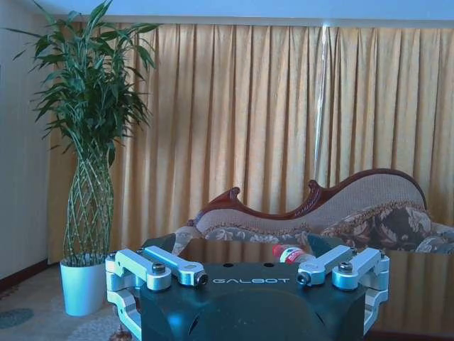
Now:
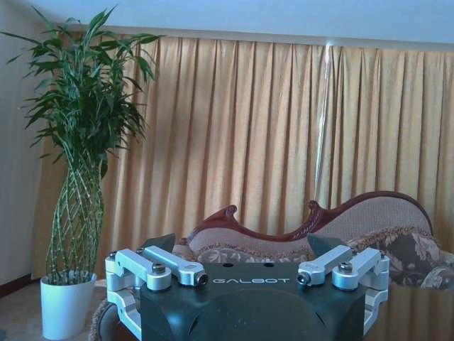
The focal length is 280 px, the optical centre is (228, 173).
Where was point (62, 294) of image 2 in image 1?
[81, 275]
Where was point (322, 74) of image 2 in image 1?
[319, 55]
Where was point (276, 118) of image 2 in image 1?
[275, 102]
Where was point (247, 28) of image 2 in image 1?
[244, 12]
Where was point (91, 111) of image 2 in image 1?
[96, 102]
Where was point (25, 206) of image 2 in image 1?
[38, 195]
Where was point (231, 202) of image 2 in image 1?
[234, 184]
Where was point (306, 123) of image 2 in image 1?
[305, 105]
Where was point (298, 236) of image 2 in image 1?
[299, 214]
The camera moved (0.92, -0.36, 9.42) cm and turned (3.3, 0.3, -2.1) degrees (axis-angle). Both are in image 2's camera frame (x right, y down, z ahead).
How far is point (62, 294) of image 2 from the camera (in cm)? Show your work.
Same point in image 1: (81, 275)
Lens distortion: small
Corrected for the turn = (81, 275) rotated by (-3.3, -0.3, 2.1) degrees = (72, 288)
Shift in x = 72 − 62 = 10 px
Pixels from centre = 72 − 228 = -156 px
Depth = (focal length × move right − pixels from centre × move ahead) ÷ shift = (280 × 0.92 − (-156) × 9.42) ÷ 10 = (257.6 − (-1469.52)) ÷ 10 = 1727.12 ÷ 10 = 172.7 cm
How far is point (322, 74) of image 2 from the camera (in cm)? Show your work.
Same point in image 1: (319, 55)
Lens distortion: small
Corrected for the turn = (319, 55) rotated by (-3.3, -0.3, 2.1) degrees = (319, 77)
Shift in x = 319 − 322 = -3 px, too small to triangulate
Depth by eye ≈ 248.6 cm
